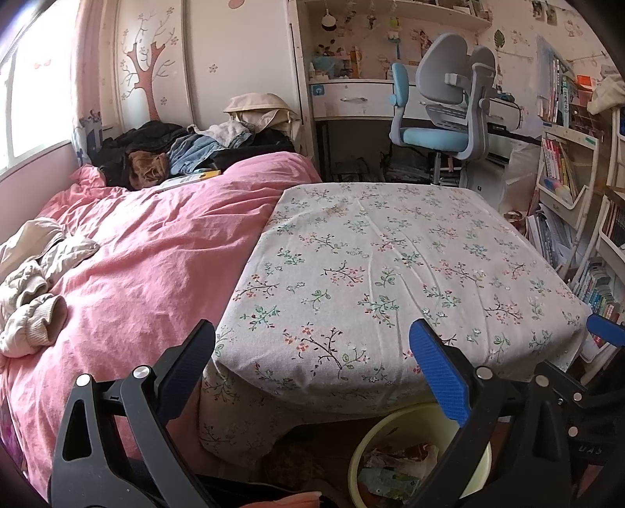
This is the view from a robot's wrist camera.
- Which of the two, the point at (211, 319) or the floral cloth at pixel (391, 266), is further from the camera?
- The floral cloth at pixel (391, 266) is the more distant one.
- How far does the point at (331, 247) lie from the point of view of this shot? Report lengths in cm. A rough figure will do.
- It's roughly 36 cm from the lens.
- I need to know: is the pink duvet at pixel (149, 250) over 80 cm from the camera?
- No.
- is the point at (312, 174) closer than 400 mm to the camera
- No.
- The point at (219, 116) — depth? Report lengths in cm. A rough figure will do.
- That's 107 cm.
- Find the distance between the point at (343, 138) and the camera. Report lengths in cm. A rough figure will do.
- About 155 cm from the camera.
